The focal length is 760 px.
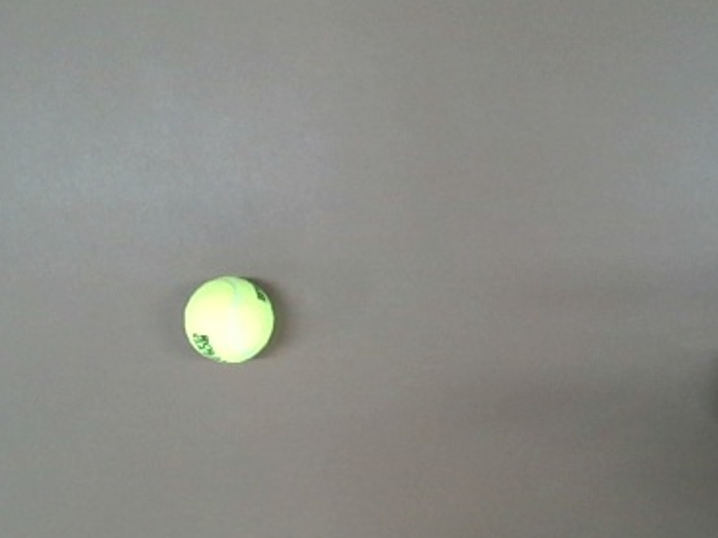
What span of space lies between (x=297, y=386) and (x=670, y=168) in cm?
35.5

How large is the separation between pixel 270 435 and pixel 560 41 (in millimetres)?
402

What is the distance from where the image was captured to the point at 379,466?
2.096 feet

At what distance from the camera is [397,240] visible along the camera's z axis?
0.624 m

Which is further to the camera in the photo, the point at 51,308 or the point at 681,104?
the point at 51,308

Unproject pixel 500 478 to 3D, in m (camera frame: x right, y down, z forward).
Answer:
(0.121, 0.180, 0.633)

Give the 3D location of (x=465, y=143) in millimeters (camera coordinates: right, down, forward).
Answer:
(86, -101, 615)

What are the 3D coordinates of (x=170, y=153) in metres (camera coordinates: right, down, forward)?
(-0.153, -0.094, 0.630)

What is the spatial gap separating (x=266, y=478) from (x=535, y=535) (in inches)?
9.38

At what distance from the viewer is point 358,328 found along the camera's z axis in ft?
2.071

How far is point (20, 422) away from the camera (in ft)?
2.149

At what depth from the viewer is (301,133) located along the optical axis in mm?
623

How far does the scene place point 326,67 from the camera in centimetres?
61.8

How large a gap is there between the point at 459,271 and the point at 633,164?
165mm

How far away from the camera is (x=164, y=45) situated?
0.624 meters

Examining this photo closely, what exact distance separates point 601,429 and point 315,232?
0.293 metres

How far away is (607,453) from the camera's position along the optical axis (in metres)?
0.626

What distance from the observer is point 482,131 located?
61.4 cm

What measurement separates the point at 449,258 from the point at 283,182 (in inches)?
5.87

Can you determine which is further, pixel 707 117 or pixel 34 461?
pixel 34 461
